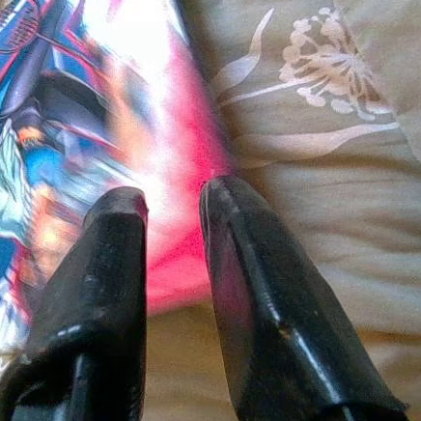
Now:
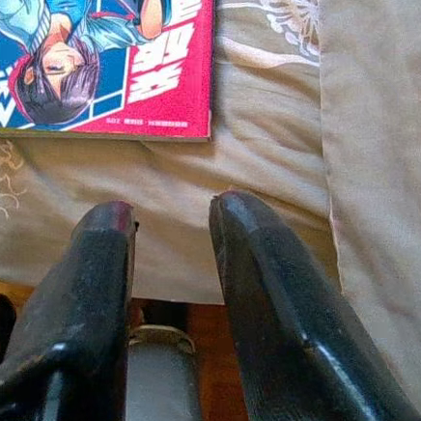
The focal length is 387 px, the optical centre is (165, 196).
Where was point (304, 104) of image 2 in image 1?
[400, 185]
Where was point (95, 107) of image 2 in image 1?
hidden
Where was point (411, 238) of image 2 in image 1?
out of view
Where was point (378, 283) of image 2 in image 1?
out of view
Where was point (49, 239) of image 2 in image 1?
out of view
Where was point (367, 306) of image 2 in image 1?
out of view
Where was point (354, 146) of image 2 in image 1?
out of view
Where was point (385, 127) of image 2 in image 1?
out of view
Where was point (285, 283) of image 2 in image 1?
on the gripper
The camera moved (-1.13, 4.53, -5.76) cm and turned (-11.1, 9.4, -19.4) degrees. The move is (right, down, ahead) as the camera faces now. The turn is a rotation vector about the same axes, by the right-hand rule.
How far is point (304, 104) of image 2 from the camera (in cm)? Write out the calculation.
In image 1: (400, 185)
Lens distortion: small
Corrected for the turn = (400, 185) rotated by (11.1, -9.4, 19.4) degrees = (325, 177)
Shift in y = 177 - 104 = 73 px
Pixels from centre = 177 - 196 = -19 px
Depth = (focal length × move down - pixels from centre × move ahead) / shift = (387 × 4.53 - (-19) × (-5.76)) / 73 = (1753.11 - 109.44) / 73 = 1643.67 / 73 = 22.5 cm
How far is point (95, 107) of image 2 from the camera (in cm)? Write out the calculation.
In image 1: hidden, so can't triangulate
Depth by eye ≈ 23.0 cm
